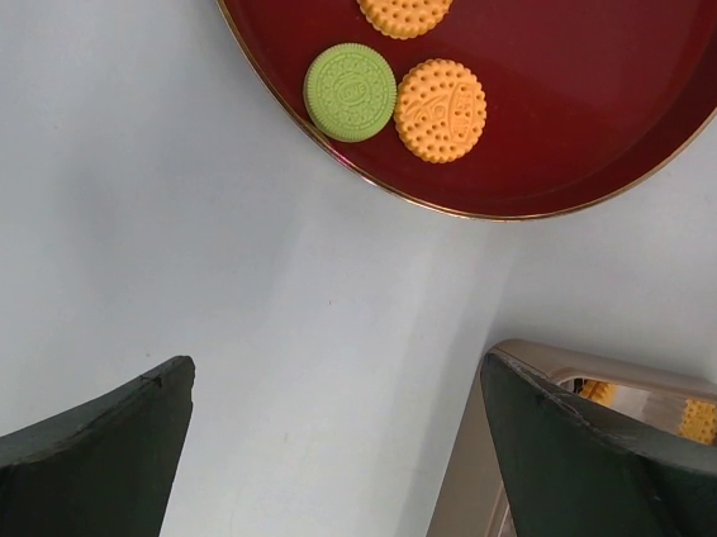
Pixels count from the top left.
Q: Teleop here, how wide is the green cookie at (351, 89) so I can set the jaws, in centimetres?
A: 4
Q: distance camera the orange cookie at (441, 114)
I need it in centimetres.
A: 24
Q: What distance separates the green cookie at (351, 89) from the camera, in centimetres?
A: 23
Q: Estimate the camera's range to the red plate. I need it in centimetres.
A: 27
